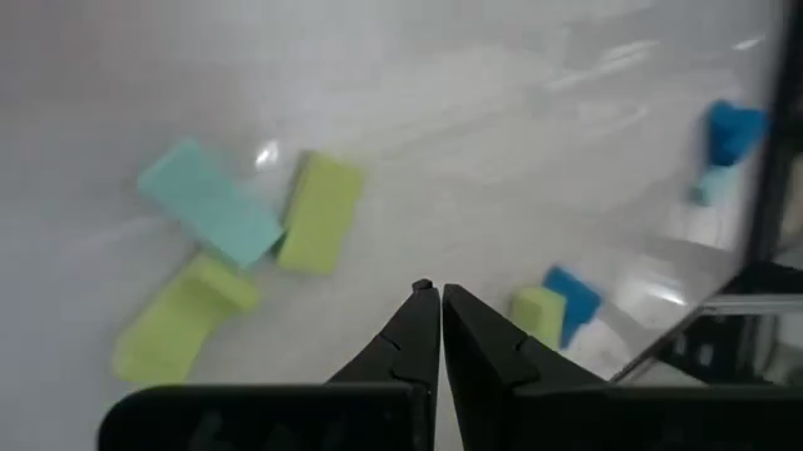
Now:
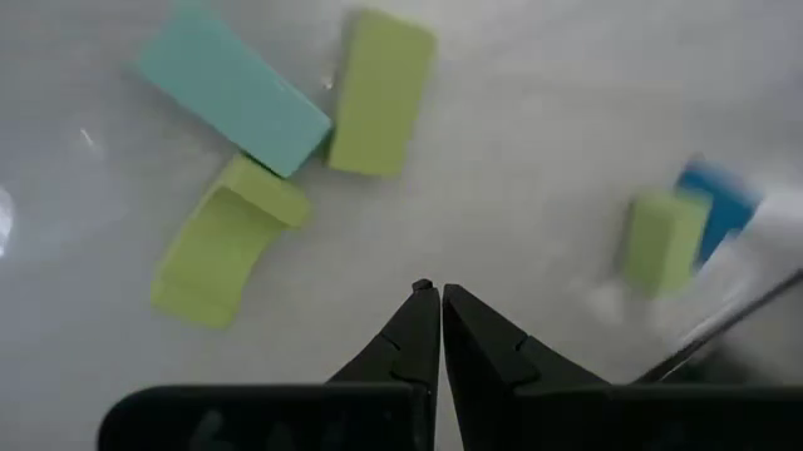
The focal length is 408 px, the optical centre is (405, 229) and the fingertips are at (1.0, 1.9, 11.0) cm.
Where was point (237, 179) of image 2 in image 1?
[206, 272]
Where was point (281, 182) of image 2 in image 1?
[236, 277]
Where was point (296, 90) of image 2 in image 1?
[260, 205]
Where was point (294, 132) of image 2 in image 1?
[255, 235]
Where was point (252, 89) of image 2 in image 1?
[229, 202]
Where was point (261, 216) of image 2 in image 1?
[219, 300]
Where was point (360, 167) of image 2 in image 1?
[303, 265]
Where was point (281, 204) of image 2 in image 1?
[238, 291]
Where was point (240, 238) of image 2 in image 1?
[197, 318]
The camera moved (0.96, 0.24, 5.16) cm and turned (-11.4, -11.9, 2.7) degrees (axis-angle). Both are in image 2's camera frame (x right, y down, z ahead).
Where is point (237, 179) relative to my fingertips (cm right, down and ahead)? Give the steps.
Match in image 1: (206, 272)
Lens distortion: small
Without the rotation = (206, 272) rotated by (11.4, 11.9, -2.7) degrees = (303, 197)
Disparity in x = 303 - 237 = 66 px
Pixels from centre = 303 - 405 = -102 px
Depth = (focal length × move right - pixels from centre × move ahead) / disparity = (408 × 0.96 - (-102) × 5.16) / 66 = (391.68 - (-526.32)) / 66 = 918 / 66 = 13.9 cm
Right of the camera = (x - centre x) × depth / focal length = (237 - 405) × 13.9 / 408 = -5.7 cm
Down from the camera = (y - centre y) × depth / focal length = (179 - 229) × 13.9 / 408 = -1.7 cm
From the fingertips = (right, down, depth) - fingertips = (-5.7, -1.7, 13.9) - (1.0, 1.9, 11.0) = (-6.7, -3.6, 2.9) cm
Is that point where the fingertips would close? no
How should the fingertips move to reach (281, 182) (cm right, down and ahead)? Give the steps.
Match in image 1: (236, 277)
Lens distortion: small
Without the rotation = (236, 277) rotated by (11.4, 11.9, -2.7) degrees = (330, 200)
Disparity in x = 330 - 281 = 49 px
Pixels from centre = 330 - 405 = -75 px
Depth = (focal length × move right - pixels from centre × move ahead) / disparity = (408 × 0.96 - (-75) × 5.16) / 49 = (391.68 - (-387)) / 49 = 778.68 / 49 = 15.9 cm
Right of the camera = (x - centre x) × depth / focal length = (281 - 405) × 15.9 / 408 = -4.8 cm
Down from the camera = (y - centre y) × depth / focal length = (182 - 229) × 15.9 / 408 = -1.8 cm
From the fingertips = (right, down, depth) - fingertips = (-4.8, -1.8, 15.9) - (1.0, 1.9, 11.0) = (-5.8, -3.7, 4.9) cm
Is that point where the fingertips would close? no
